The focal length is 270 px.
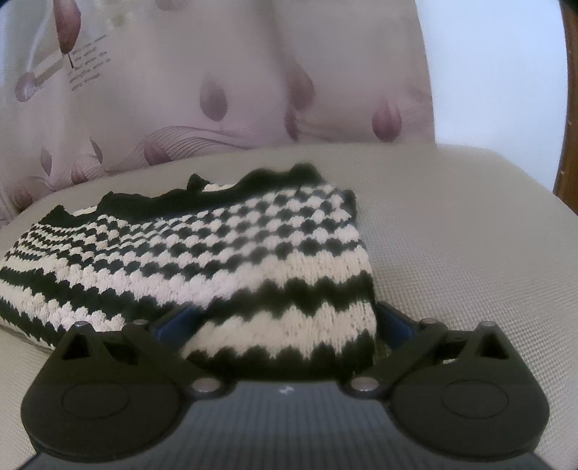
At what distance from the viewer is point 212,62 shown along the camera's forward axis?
1.202ft

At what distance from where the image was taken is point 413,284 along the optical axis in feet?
0.602

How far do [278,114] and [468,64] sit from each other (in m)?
0.366

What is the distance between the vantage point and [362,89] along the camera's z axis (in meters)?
0.366

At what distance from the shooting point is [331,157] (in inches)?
15.33

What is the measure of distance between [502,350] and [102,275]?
220 mm

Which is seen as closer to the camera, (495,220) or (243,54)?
(495,220)

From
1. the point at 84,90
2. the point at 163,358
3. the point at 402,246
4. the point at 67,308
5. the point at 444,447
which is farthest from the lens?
the point at 84,90

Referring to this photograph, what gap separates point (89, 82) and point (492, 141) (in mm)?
788

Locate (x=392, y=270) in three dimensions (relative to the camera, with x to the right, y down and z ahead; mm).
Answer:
(85, 18, 199)

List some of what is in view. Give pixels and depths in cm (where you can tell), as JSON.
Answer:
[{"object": "white wall", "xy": [498, 72]}, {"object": "garment", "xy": [216, 246], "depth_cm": 17.8}]

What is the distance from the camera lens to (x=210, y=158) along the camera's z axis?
0.453 m

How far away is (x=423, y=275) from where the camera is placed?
0.189 metres

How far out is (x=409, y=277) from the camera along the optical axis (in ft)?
0.625

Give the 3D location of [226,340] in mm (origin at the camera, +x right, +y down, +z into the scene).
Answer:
(-26, 43, 117)

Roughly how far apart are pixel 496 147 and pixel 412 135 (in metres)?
0.207

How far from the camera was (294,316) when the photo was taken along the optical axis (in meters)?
0.123

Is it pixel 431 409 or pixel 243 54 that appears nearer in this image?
pixel 431 409
